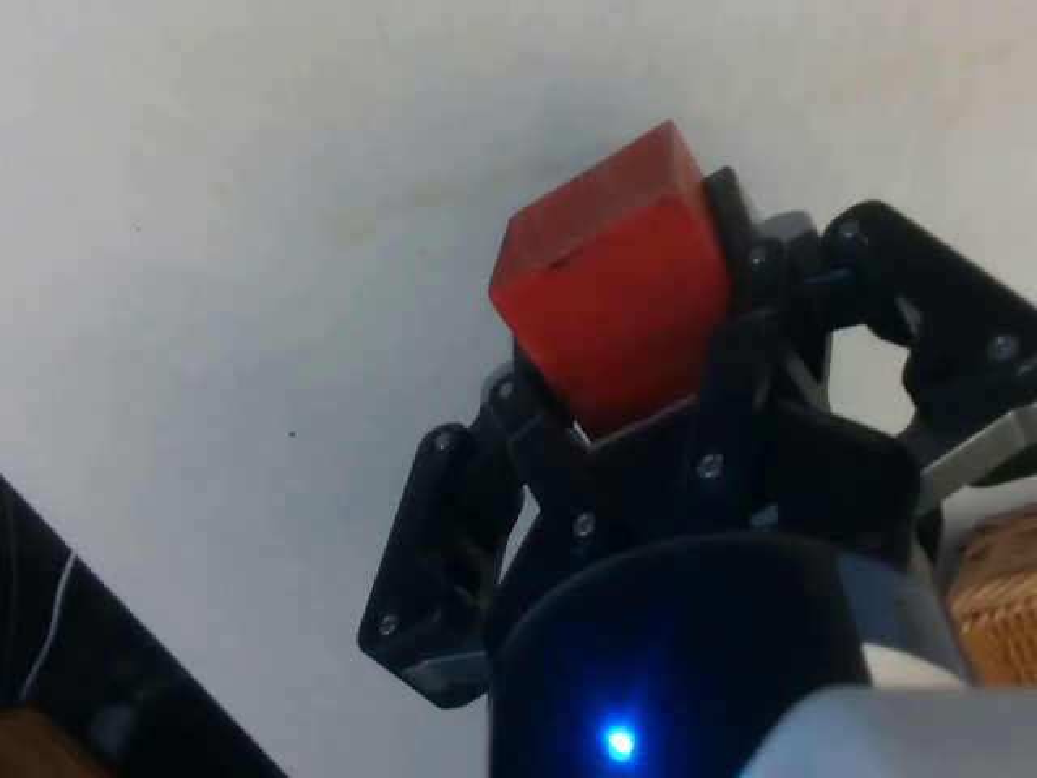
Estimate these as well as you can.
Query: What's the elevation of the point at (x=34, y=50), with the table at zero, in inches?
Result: 0.0 inches
